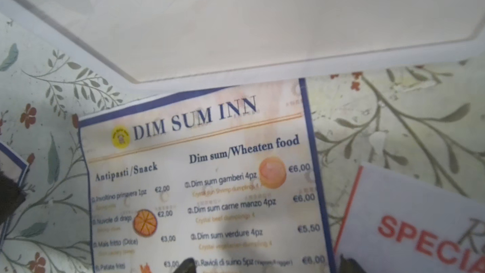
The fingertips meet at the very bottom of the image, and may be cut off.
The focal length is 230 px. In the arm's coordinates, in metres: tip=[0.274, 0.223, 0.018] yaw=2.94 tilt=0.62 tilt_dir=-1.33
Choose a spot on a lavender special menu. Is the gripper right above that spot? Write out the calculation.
Lavender special menu: at (467, 259)
Where the gripper would land: (279, 262)
Error right in the picture: about 0.072 m
Error up in the picture: about 0.010 m
Picture right, in the arm's axes = (cos(yaw), sin(yaw)) = (cos(2.94), sin(2.94)) = (-0.980, 0.200)
Picture up, in the arm's axes = (-sin(yaw), cos(yaw)) = (-0.200, -0.980)
Move = error right * picture right + error up * picture up = 0.072 * (-0.980, 0.200) + 0.010 * (-0.200, -0.980) = (-0.073, 0.005) m
Goal = tip + move = (0.274, 0.223) + (-0.073, 0.005) = (0.201, 0.228) m
Distance to move = sqrt((-0.073)^2 + 0.005^2) = 0.073 m
Lined up (within 0.02 m)? 0.073 >= 0.02, so no
